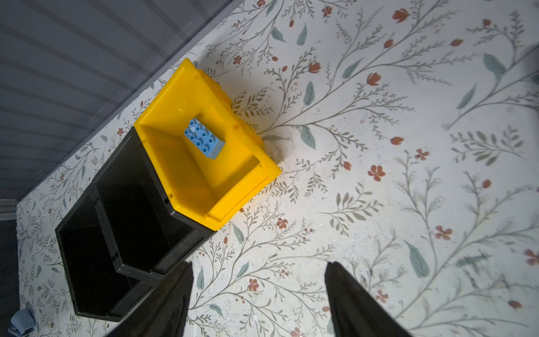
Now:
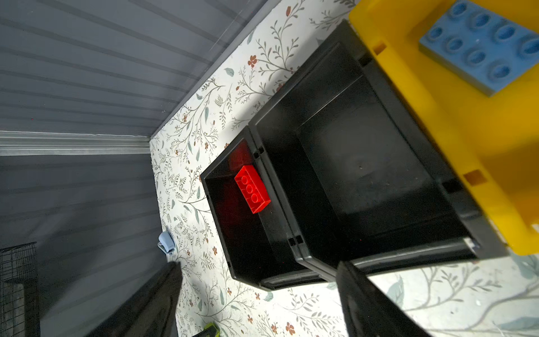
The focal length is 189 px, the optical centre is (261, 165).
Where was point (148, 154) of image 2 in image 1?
[13, 220]
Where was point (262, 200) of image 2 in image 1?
hidden
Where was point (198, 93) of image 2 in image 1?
[77, 154]
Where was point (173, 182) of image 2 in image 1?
[41, 244]
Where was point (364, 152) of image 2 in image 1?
hidden
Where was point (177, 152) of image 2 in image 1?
[50, 210]
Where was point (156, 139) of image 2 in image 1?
[26, 201]
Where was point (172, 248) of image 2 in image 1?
[31, 328]
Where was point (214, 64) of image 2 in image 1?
[95, 130]
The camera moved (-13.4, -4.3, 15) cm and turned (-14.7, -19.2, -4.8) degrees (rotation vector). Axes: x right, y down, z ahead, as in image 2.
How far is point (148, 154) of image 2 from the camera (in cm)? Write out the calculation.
In image 1: (13, 220)
Lens distortion: small
With the camera's turn undone = (13, 220) rotated by (14.7, 19.2, 4.8) degrees = (138, 149)
Parallax in x = 138 - 148 = -10 px
Pixels from centre = 138 - 261 = -123 px
Depth = (focal length * move right - pixels from centre * move ahead) / parallax = (189 * (-13.4) - (-123) * 15) / (-10) = (-2532.6 - (-1845)) / (-10) = -687.6 / (-10) = 68.8 cm
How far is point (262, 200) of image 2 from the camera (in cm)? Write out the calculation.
In image 1: hidden, so can't triangulate
Depth ~ 28.3 cm
